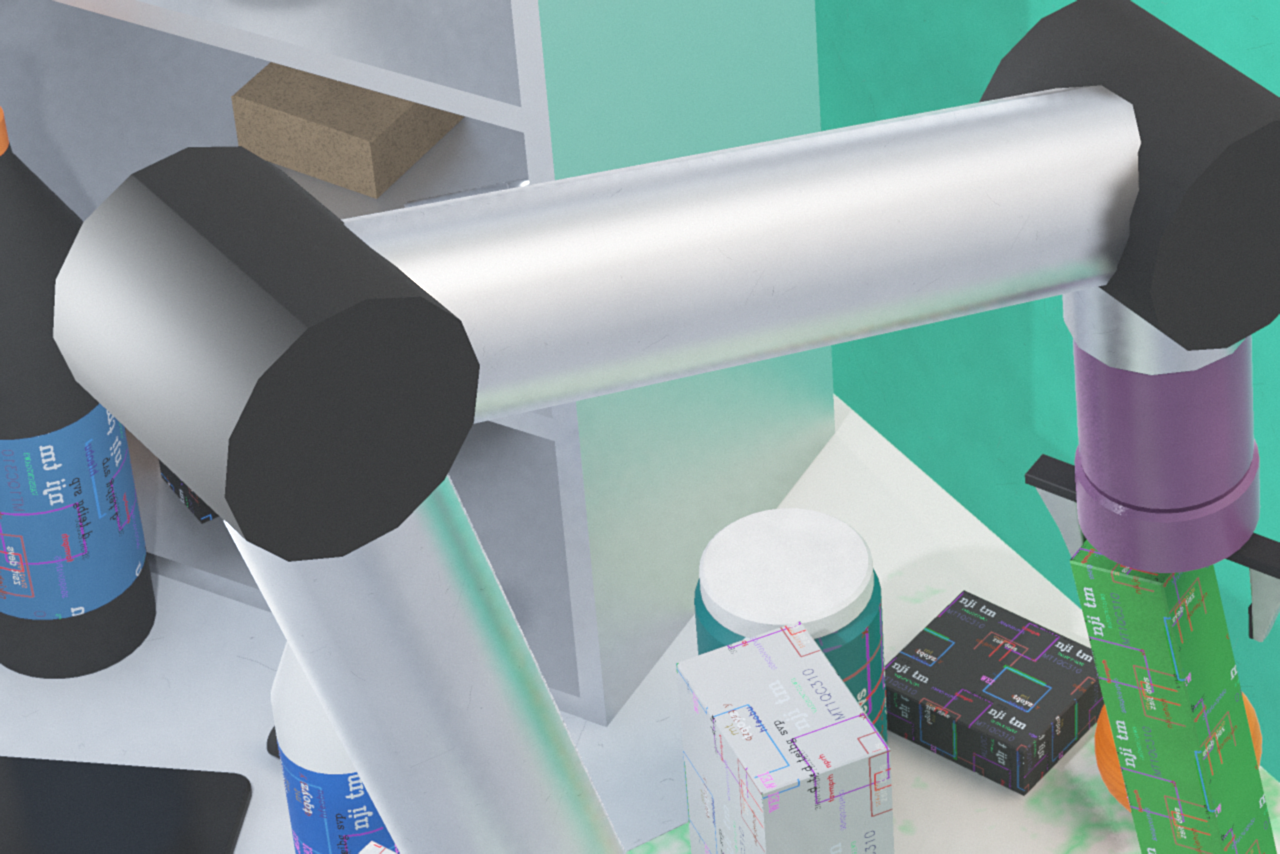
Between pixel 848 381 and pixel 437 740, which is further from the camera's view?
pixel 848 381

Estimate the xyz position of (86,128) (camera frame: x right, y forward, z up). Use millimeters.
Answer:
(-277, 2282, 149)

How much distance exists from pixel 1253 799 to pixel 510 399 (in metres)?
0.55

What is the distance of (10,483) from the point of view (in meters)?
2.17

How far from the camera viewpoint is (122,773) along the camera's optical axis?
7.169ft

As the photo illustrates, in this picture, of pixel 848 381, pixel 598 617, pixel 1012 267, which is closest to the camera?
pixel 1012 267

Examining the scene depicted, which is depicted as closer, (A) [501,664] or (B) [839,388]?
(A) [501,664]

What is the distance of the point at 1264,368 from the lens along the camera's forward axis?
7.931 ft

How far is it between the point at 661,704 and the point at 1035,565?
57.5 cm

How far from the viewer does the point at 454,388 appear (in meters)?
1.48

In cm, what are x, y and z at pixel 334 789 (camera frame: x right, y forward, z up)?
(-13.6, 202.8, -16.1)

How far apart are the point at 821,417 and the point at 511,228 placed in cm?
82.3

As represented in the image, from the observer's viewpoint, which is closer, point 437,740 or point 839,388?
point 437,740

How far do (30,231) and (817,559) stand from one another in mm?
393

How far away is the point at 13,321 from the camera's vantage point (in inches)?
82.98

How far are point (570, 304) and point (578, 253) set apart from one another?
0.02 metres

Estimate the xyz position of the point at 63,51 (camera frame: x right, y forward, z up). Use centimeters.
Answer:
(-29.5, 233.4, 19.2)

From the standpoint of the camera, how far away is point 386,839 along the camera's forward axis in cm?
205.4

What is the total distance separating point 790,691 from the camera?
1988 mm

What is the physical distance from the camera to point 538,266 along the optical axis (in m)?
1.52

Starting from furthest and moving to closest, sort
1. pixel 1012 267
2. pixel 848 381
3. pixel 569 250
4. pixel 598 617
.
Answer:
pixel 848 381, pixel 598 617, pixel 1012 267, pixel 569 250

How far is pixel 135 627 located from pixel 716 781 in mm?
384

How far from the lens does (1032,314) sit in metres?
2.61
